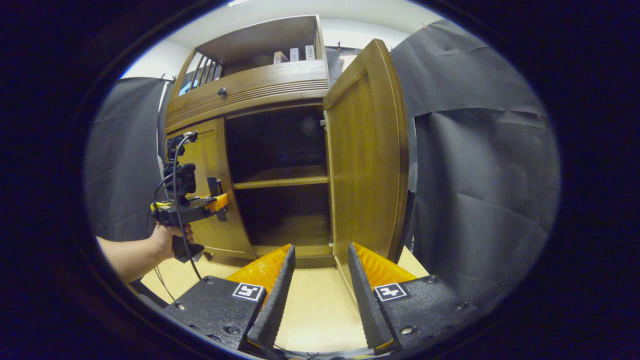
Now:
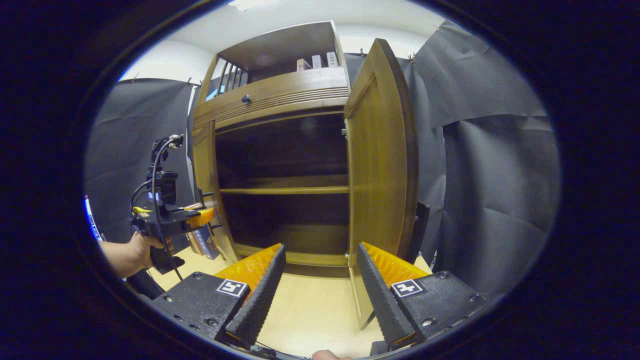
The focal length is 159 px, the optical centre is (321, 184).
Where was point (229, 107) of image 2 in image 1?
[204, 101]
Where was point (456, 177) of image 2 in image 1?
[428, 165]
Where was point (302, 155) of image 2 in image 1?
[276, 148]
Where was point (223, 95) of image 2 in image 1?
[196, 89]
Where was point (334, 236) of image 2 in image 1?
[316, 225]
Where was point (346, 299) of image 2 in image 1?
[335, 289]
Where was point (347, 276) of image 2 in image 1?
[333, 265]
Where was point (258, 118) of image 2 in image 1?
[234, 111]
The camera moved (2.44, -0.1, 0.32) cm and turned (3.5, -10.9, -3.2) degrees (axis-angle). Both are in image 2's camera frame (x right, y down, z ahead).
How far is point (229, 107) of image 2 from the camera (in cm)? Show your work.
Match in image 1: (204, 101)
Lens distortion: too large to triangulate
Depth: about 36.5 cm
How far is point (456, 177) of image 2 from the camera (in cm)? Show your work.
Match in image 1: (428, 165)
Lens distortion: too large to triangulate
Depth: about 66.8 cm
